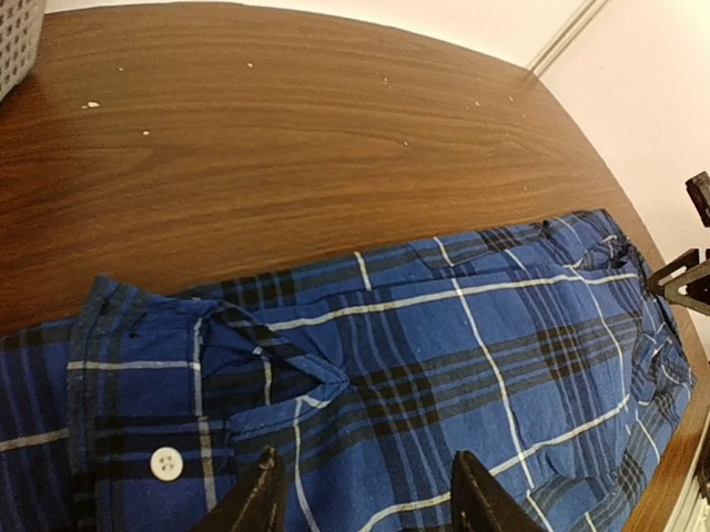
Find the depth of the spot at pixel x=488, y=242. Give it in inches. 10.6 in
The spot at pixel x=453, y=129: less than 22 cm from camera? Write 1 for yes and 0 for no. 0
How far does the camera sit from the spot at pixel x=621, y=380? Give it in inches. 8.8 in
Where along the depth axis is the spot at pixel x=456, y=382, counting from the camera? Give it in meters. 0.183 m
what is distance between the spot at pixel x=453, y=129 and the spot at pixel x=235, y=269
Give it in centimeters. 27.4 cm
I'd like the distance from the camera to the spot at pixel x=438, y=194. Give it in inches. 11.6 in
